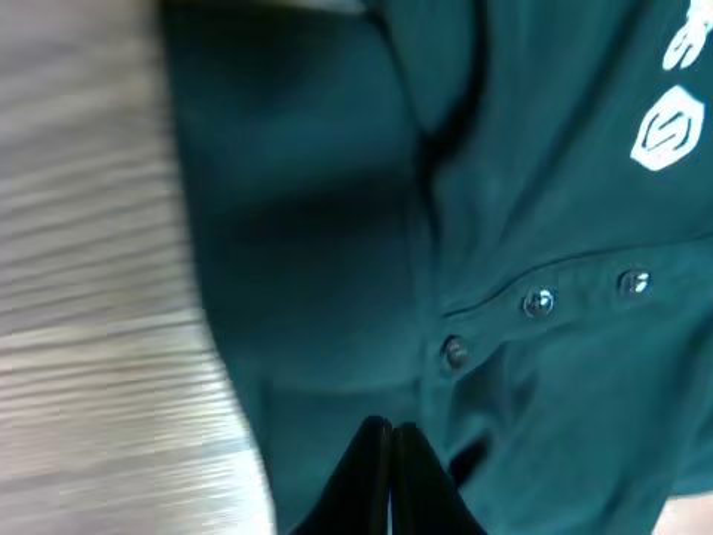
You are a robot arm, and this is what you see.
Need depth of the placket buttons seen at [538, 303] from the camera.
Approximately 170 millimetres.
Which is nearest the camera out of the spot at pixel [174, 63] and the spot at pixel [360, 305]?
The spot at pixel [174, 63], I think.
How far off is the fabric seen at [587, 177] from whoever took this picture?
Roughly 151 millimetres.
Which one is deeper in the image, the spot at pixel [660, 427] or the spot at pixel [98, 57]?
The spot at pixel [660, 427].
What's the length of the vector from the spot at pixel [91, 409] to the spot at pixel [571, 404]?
~201 millimetres
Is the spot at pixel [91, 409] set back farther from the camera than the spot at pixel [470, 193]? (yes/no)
Yes
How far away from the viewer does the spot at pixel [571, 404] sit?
213 millimetres from the camera.
